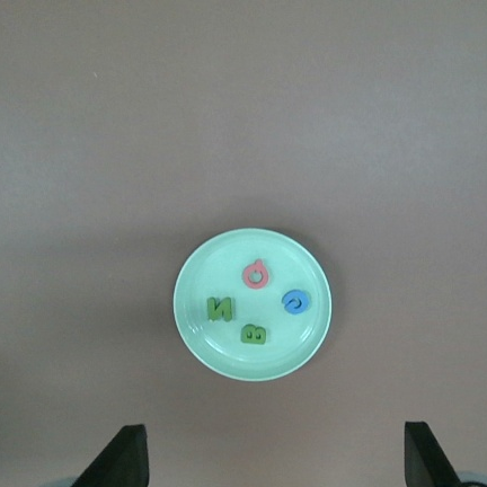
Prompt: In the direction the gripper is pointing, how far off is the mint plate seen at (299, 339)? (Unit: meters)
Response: 0.402 m

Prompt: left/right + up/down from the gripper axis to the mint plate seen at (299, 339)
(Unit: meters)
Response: 0.007 m right / 0.076 m down

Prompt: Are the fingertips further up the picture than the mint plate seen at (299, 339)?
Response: no

